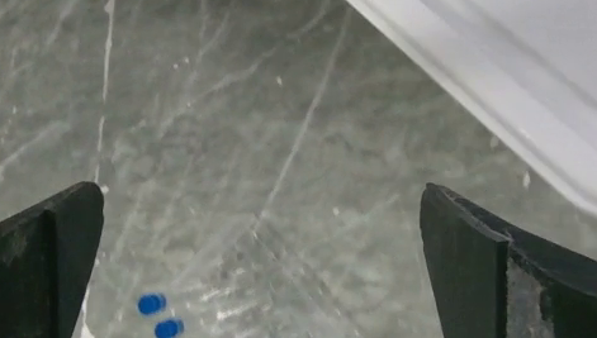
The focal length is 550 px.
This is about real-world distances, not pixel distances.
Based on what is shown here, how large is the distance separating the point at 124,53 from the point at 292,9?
15.5cm

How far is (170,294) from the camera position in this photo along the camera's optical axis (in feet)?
1.444

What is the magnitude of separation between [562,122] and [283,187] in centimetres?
23.1

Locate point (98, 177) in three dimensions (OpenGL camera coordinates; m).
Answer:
(-0.172, -0.007, -0.468)

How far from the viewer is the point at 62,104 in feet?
1.589

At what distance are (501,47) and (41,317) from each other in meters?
0.193

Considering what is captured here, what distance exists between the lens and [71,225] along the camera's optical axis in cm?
13.5

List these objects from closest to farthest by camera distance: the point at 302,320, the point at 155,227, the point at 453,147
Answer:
the point at 453,147
the point at 302,320
the point at 155,227

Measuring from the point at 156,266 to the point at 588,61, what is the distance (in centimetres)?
34.6

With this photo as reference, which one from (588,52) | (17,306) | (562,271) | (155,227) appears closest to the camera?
(562,271)

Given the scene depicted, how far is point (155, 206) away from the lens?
449mm

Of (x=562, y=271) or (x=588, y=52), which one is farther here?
(x=588, y=52)

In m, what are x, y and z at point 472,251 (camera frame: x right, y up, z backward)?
(0.034, -0.016, -0.111)

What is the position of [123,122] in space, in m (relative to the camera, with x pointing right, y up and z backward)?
(-0.150, 0.040, -0.463)

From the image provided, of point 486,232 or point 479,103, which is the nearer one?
point 486,232

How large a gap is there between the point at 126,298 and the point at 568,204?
1.107 feet

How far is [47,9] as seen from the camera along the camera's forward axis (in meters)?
0.497

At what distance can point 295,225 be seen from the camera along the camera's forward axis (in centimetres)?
41.2

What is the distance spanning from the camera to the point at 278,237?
41.5cm

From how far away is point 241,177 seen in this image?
427mm

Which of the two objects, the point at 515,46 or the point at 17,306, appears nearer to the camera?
the point at 17,306

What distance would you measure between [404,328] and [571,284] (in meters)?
0.320

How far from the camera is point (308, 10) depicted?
0.418 m
